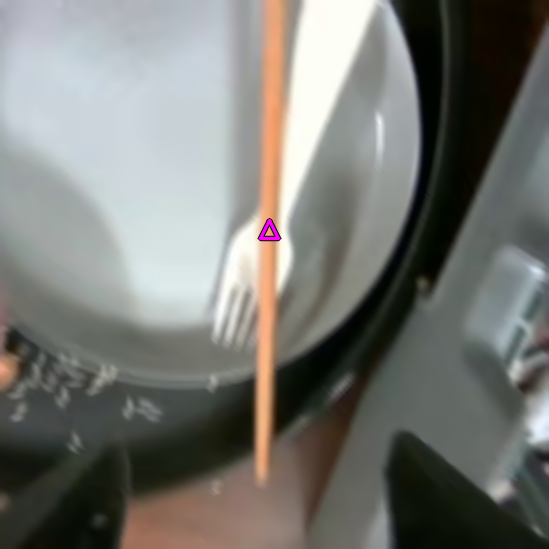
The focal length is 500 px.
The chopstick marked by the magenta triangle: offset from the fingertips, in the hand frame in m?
right 0.007 / up 0.010 / forward 0.102
